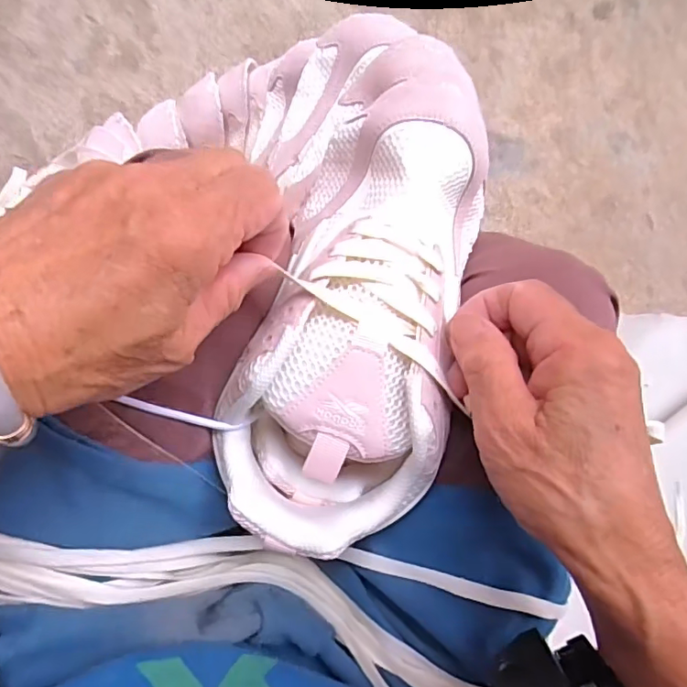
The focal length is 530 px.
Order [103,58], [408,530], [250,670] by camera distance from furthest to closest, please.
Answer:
[103,58]
[408,530]
[250,670]

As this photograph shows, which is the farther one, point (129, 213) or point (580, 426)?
point (580, 426)

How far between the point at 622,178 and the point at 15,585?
0.89 meters

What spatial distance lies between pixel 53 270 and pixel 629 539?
20.0 cm

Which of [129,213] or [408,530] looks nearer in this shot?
[129,213]

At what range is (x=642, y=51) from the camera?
0.81m

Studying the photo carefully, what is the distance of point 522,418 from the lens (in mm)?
191

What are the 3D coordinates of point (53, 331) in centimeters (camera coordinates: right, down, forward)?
(-8.1, -0.3, 14.8)

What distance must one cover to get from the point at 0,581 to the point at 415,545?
0.648ft

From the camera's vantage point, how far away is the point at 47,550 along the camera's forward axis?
0.24 m

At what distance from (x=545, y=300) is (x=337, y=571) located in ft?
0.61

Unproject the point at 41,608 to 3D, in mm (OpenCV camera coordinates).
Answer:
(-135, 119, 237)

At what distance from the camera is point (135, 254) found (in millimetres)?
153

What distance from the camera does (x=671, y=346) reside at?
2.540 feet

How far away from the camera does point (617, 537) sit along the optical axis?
17.6 cm

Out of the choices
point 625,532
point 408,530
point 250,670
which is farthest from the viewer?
point 408,530

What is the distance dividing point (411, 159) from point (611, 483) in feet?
0.51

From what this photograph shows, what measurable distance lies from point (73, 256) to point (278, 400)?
10.5 cm

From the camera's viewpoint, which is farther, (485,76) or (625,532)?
(485,76)

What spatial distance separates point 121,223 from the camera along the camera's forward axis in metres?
0.15

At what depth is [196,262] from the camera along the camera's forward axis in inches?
6.33

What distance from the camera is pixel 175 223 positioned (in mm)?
156

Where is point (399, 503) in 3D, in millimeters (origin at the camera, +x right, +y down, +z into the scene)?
(27, 76, 250)
